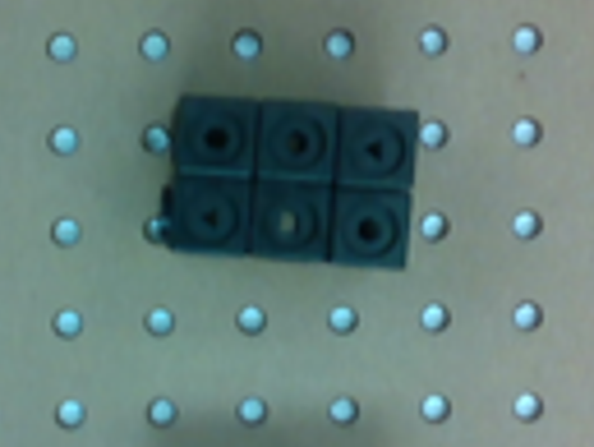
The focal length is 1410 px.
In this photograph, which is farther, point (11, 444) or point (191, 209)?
point (11, 444)

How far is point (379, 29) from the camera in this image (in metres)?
0.391

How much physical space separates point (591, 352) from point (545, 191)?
4.6 cm

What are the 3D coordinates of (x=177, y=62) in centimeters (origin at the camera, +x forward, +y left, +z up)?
(38.4, 3.2, 4.4)

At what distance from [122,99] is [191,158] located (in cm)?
4.5

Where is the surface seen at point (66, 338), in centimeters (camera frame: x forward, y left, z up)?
(38.1, 6.3, -3.1)

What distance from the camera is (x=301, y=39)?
38.9 centimetres

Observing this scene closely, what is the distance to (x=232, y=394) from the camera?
0.387m

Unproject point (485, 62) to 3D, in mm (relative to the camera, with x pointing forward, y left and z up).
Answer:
(395, -51, 44)

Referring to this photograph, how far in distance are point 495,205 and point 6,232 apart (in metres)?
0.134

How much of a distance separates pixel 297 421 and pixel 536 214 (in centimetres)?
8.7

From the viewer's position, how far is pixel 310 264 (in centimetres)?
38.9

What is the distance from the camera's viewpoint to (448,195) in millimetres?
394

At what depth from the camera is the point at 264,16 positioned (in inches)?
15.26

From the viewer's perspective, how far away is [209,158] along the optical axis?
34.8 cm

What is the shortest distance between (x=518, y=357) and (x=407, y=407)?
33mm

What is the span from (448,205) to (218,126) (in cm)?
7.8

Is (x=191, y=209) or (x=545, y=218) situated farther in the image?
(x=545, y=218)

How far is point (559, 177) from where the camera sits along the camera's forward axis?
39.8cm

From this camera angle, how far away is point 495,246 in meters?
0.396
